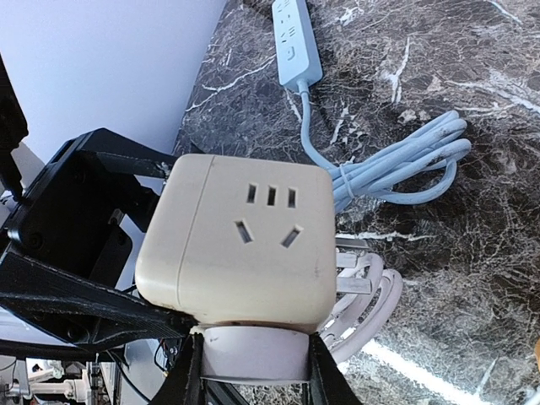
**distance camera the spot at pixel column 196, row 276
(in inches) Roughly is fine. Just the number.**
3

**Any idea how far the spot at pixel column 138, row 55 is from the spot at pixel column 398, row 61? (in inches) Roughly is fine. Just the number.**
21

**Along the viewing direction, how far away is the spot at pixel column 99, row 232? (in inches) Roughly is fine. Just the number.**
6

